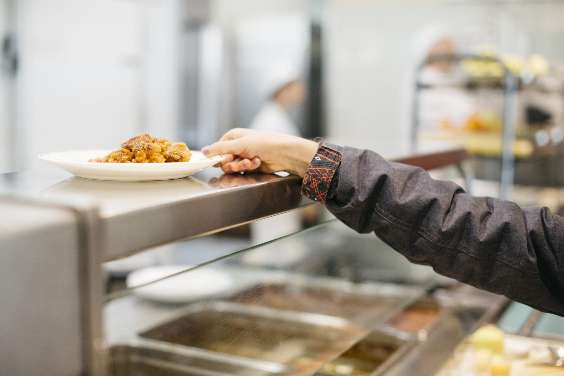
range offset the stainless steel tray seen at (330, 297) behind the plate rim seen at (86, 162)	26.3 inches
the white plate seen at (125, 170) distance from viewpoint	35.6 inches
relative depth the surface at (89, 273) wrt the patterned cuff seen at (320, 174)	-11.8 inches
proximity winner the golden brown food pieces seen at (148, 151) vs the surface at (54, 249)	The surface at (54, 249)
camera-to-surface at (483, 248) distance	42.0 inches
